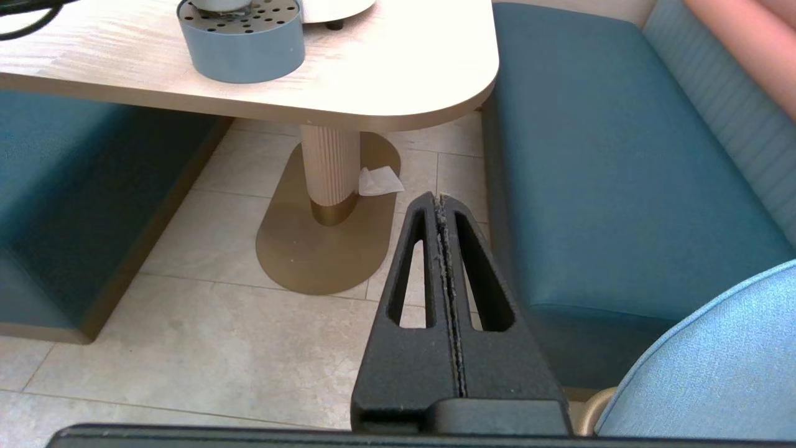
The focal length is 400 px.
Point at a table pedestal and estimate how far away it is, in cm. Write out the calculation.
Location: (327, 224)
Edge pixels: (270, 202), (392, 222)
Size in pixels = √((392 − 270)² + (222 − 202)²) = 124 px
Actual size ≈ 38.2 cm
Distance from the camera = focal length × actual size / size in pixels = 400 × 38.2 / 124 = 123.2 cm
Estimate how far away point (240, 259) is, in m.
1.091
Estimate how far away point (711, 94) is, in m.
0.946
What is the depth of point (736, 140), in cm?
86.1
